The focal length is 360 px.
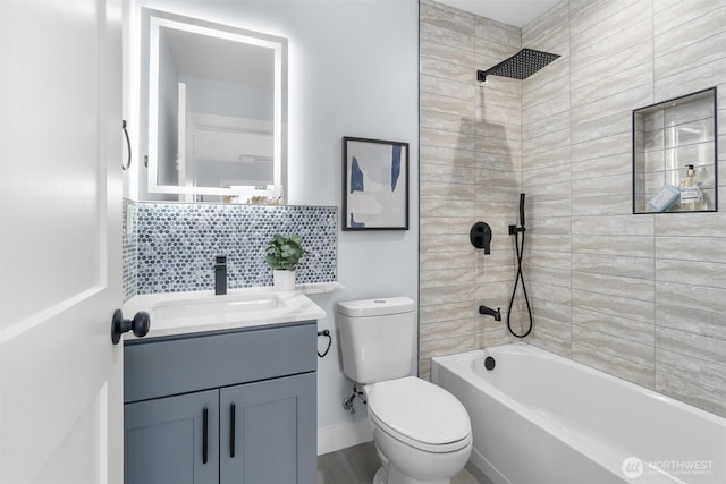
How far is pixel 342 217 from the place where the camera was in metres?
2.00

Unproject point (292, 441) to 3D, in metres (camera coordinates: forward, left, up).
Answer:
(1.30, 0.26, -0.72)

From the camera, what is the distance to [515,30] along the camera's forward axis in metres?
2.49

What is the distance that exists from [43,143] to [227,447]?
111 centimetres

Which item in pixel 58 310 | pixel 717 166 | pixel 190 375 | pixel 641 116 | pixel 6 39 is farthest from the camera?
pixel 641 116

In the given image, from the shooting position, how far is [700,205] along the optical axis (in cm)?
163

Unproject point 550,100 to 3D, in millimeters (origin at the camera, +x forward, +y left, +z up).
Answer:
(2305, -1206, 911)

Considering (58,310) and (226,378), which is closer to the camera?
(58,310)

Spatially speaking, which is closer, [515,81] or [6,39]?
[6,39]

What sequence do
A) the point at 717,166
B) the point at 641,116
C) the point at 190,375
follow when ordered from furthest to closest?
the point at 641,116 → the point at 717,166 → the point at 190,375

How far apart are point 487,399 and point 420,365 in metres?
0.51

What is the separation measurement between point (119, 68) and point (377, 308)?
143cm

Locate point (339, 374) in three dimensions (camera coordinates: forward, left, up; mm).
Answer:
(2016, 131, -745)

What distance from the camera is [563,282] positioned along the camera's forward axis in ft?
7.30

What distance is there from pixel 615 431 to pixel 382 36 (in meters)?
2.47

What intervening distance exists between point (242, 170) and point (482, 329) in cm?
179

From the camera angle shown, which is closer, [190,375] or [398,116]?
[190,375]

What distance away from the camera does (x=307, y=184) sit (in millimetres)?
1930

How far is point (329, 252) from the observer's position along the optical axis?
1.98 m

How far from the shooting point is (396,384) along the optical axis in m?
1.76

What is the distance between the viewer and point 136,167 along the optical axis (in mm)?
1599

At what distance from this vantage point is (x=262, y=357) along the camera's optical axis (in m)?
1.26

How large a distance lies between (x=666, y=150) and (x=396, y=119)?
138 cm
